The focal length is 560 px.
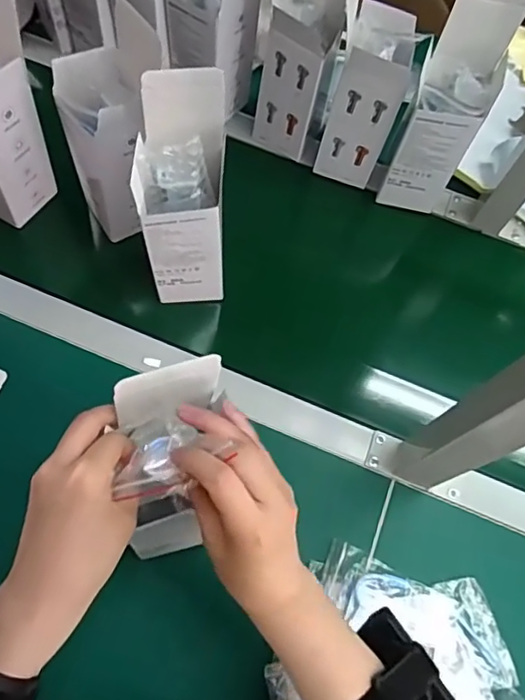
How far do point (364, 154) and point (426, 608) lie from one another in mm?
490

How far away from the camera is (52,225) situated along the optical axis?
0.73m

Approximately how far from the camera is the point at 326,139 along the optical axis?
65.9 cm

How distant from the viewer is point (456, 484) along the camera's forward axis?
86.8 cm

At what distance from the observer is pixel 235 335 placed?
40.32 inches

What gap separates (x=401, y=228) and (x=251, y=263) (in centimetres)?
24.7

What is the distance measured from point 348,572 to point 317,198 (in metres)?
0.47

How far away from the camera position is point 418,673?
13.51 inches

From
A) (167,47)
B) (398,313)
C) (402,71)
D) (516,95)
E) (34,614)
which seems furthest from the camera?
(398,313)

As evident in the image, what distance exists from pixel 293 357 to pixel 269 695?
0.65 meters

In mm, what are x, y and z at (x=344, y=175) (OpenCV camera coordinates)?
(102, -218, 690)

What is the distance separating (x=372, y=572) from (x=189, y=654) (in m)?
0.18

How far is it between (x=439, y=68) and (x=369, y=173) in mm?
144

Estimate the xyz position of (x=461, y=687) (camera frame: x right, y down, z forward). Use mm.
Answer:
(169, 288, 489)

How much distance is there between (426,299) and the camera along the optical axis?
0.90 m

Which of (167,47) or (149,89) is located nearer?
(149,89)

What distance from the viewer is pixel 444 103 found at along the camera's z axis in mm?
580

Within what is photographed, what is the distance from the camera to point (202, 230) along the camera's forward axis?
51.6 cm

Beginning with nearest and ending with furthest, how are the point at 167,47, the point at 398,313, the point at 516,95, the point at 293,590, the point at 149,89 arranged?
the point at 293,590, the point at 149,89, the point at 167,47, the point at 516,95, the point at 398,313

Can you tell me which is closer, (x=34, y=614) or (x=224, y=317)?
(x=34, y=614)

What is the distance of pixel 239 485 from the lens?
30.7 cm

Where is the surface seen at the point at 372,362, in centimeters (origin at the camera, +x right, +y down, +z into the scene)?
(20.9, 2.3, 106.2)

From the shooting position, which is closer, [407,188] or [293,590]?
[293,590]
